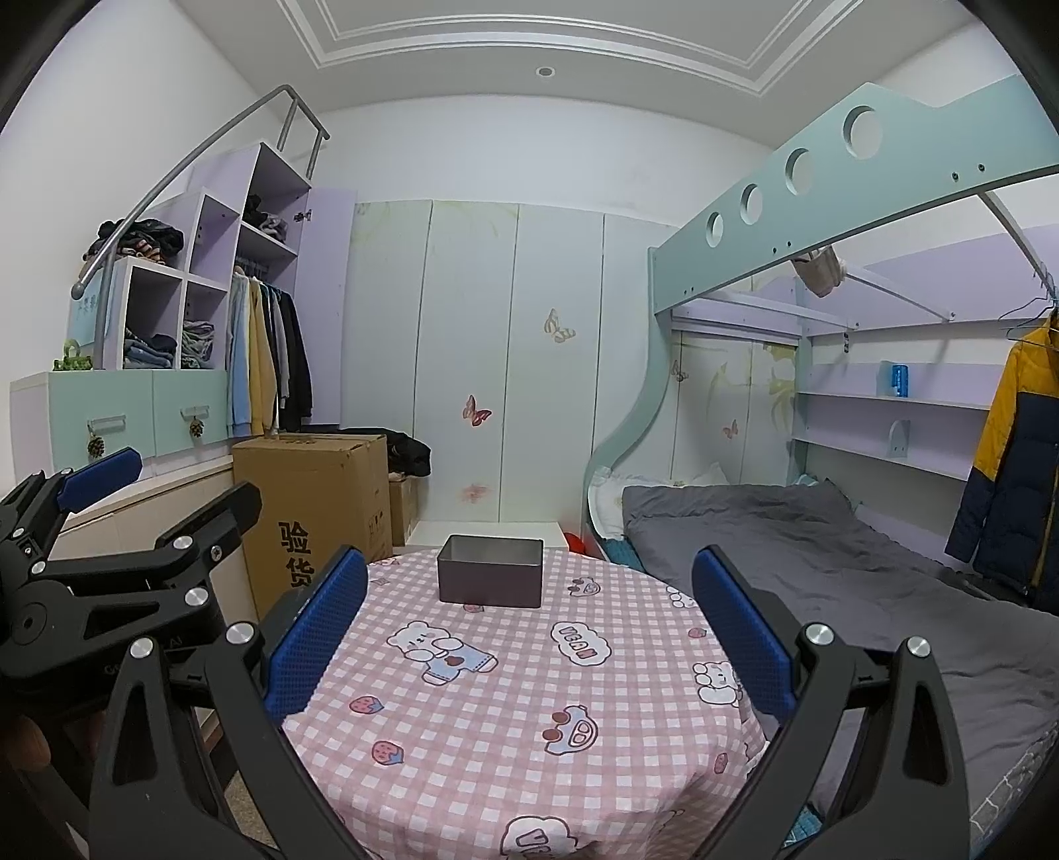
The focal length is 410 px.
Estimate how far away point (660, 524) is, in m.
1.384
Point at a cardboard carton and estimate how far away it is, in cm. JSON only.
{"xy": [325, 488], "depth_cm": 102.6}
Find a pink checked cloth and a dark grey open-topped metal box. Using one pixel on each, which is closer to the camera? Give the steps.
Pink checked cloth: pixel (594, 721), depth ≈ 30.4 cm
Dark grey open-topped metal box: pixel (483, 571), depth ≈ 51.8 cm
Compare the depths: 30.4 < 51.8
Closer to the camera: pink checked cloth
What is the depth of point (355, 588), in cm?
10.4
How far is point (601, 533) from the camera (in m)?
1.532
